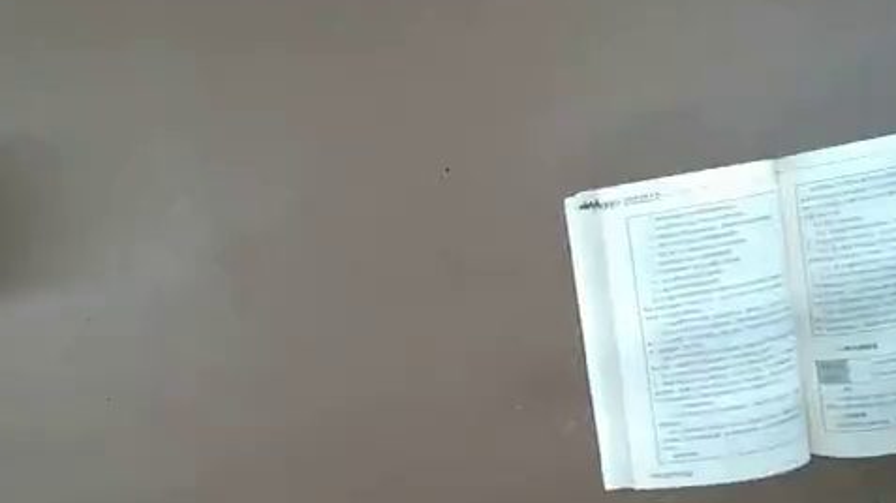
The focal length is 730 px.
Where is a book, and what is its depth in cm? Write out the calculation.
Position in the image: (793, 308)
Edge pixels: (771, 159), (825, 455)
Span in the image = √((825 − 771)² + (455 − 159)²) = 301 px
Physical span ≈ 23.9 cm
Distance from the camera = focal length × physical span / span in the image = 730 × 23.9 / 301 = 58.0 cm
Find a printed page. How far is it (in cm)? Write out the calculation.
Position in the image: (680, 256)
Edge pixels: (669, 179), (711, 482)
Span in the image = √((711 − 669)² + (482 − 179)²) = 306 px
Physical span ≈ 23.3 cm
Distance from the camera = focal length × physical span / span in the image = 730 × 23.3 / 306 = 55.6 cm
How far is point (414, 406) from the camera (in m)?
0.580
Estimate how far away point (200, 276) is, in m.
0.560
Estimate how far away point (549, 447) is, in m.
0.589
